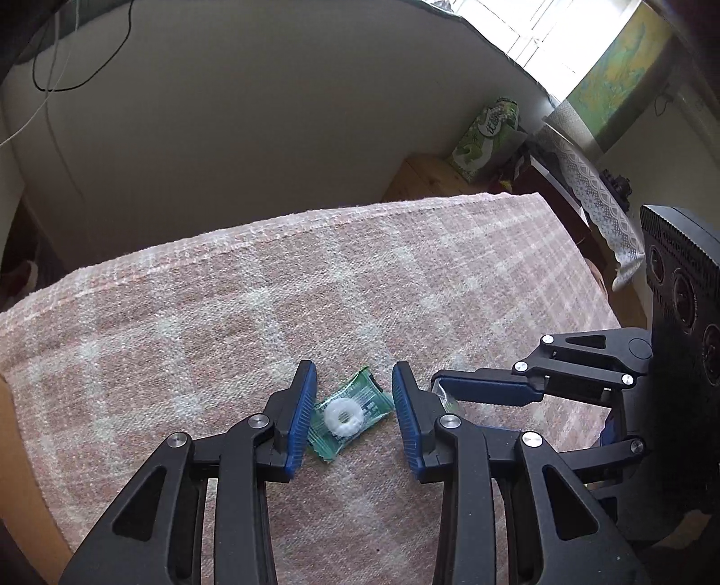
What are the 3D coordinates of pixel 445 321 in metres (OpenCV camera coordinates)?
(0.057, 0.014, 0.167)

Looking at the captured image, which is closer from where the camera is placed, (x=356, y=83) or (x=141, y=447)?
(x=141, y=447)

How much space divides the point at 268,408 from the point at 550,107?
1269mm

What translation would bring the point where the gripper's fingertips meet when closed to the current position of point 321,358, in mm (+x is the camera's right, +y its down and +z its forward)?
(-16, -6, 0)

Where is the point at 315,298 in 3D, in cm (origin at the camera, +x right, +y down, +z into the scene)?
(-2.1, 0.0, 14.4)

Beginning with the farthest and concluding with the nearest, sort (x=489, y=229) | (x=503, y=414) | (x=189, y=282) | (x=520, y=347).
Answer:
(x=489, y=229)
(x=520, y=347)
(x=503, y=414)
(x=189, y=282)

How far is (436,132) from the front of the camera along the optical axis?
65.8 centimetres

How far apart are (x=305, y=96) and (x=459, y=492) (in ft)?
1.855

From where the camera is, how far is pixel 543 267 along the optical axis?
25.1 centimetres

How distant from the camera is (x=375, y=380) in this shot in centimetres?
13.4

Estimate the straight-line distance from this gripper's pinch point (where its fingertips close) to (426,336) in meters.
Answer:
0.052

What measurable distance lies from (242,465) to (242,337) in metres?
0.071

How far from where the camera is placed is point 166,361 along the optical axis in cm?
10.2

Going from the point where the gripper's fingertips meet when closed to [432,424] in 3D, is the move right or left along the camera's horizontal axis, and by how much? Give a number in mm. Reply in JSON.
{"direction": "right", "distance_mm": 23}

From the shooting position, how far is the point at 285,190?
609mm

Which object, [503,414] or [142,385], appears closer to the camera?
[142,385]

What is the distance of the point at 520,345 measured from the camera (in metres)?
0.184

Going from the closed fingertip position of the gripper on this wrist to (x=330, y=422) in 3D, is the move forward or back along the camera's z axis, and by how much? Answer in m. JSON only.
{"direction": "back", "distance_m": 0.019}

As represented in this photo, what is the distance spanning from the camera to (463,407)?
5.66 inches

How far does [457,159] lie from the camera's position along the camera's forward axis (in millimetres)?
755

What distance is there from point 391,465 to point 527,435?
0.249 feet

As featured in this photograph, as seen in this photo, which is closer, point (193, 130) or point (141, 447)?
point (141, 447)

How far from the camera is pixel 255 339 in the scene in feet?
0.405

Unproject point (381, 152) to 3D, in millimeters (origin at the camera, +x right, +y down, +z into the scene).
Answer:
(69, -383, 651)

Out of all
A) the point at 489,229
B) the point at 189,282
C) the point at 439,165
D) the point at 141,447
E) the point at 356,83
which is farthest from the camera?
the point at 439,165

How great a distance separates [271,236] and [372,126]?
0.552 metres

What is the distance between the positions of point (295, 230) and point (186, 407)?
0.372ft
